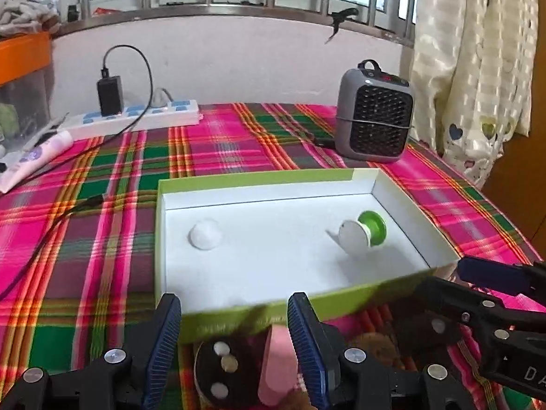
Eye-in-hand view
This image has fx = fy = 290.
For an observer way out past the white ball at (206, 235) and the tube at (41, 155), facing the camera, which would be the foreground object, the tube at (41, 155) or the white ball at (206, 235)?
the tube
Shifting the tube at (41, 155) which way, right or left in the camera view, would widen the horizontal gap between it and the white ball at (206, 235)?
left
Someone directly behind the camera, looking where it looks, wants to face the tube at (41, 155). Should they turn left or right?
left
